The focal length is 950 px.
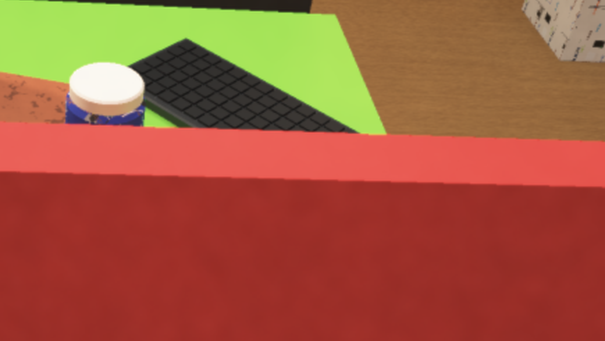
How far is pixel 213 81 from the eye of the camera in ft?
3.420

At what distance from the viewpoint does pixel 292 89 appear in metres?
1.089

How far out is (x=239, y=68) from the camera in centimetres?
107.8

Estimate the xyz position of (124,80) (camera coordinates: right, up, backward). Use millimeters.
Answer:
(-150, 77, -792)

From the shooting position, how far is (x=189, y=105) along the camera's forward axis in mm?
998

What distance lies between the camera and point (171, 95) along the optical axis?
1.007 meters

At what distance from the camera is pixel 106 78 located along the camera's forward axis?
0.789 m

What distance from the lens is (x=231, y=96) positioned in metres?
1.025

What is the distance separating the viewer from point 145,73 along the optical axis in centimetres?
103.6

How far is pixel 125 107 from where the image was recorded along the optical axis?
30.43 inches
